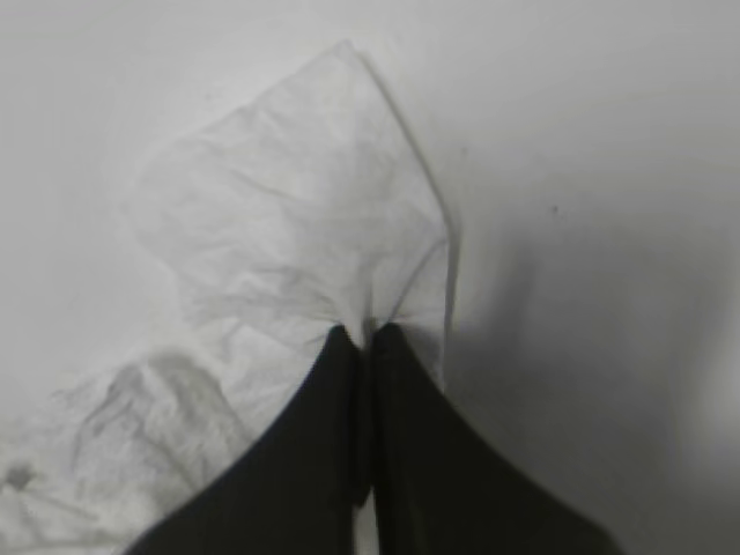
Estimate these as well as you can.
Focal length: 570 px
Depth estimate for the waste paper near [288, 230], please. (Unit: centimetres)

13.1 centimetres

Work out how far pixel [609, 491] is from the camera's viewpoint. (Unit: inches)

5.8 inches

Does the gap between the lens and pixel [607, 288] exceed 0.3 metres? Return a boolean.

false

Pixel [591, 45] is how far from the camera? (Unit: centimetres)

13.0 centimetres

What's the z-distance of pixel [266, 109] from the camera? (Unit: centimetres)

13.4 centimetres

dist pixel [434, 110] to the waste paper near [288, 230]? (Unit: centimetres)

4.5 centimetres

